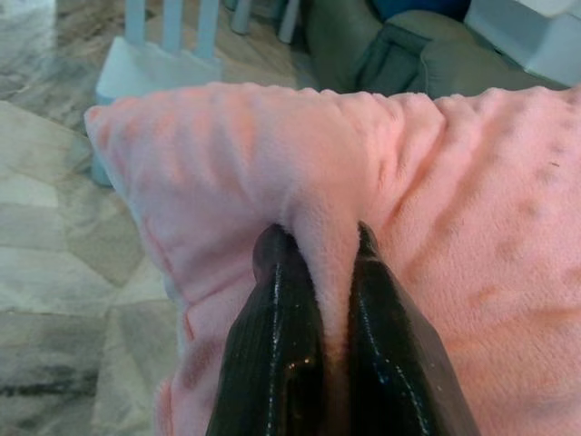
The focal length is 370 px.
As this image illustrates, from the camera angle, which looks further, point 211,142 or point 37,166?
point 37,166

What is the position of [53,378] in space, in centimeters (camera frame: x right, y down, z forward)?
(-46.1, 30.4, 70.4)

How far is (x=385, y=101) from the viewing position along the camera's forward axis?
153 millimetres

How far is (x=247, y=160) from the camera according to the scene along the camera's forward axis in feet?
0.328

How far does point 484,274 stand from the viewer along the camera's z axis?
0.096m

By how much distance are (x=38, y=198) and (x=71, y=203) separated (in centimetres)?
7.5

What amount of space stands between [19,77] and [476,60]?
1.338 m

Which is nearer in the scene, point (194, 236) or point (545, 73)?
point (194, 236)

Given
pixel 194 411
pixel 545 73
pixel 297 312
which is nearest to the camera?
pixel 297 312

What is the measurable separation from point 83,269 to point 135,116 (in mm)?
850

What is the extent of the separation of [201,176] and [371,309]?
70 mm

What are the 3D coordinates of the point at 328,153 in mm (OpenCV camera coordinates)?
(8, -15, 87)

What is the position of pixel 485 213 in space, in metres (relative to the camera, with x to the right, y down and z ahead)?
(0.057, -0.002, 0.110)

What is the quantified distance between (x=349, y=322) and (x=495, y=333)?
0.042 m

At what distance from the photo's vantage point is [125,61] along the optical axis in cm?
90.9

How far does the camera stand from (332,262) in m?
0.068

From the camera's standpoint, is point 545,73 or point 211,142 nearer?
point 211,142

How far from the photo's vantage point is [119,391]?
0.721 m

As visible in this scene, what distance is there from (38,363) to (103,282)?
0.649 feet

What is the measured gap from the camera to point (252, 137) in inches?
4.09

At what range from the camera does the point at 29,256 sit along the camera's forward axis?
0.833 metres

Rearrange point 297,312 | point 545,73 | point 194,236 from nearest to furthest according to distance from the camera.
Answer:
point 297,312
point 194,236
point 545,73

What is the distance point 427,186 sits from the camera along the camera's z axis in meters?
0.119
